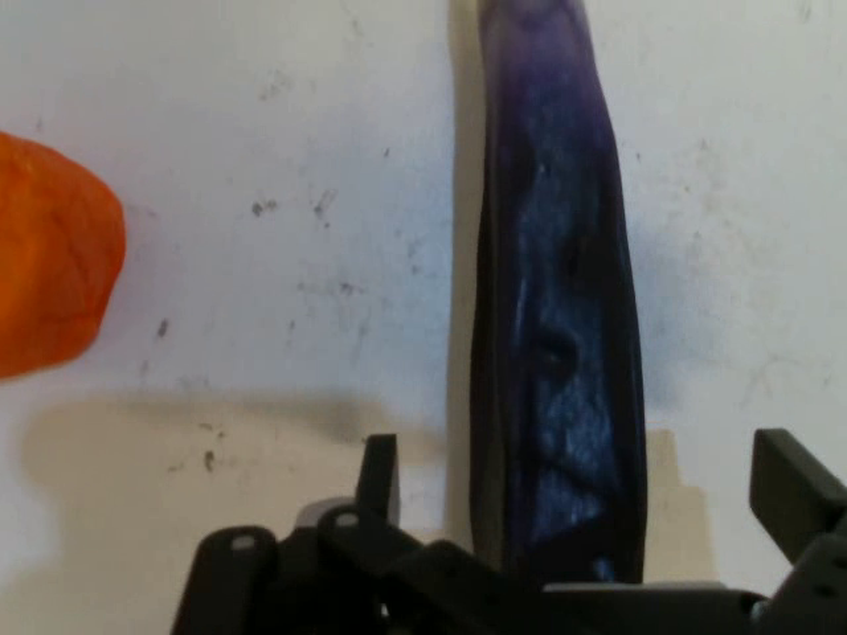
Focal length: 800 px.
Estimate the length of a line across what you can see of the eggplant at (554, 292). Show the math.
Real span ≈ 4.2 cm
Endpoints: (477, 292), (633, 292)
Apparent span = 633 − 477 = 156 px
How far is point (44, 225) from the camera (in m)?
0.17
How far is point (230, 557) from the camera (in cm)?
11.6
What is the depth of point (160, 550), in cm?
21.2
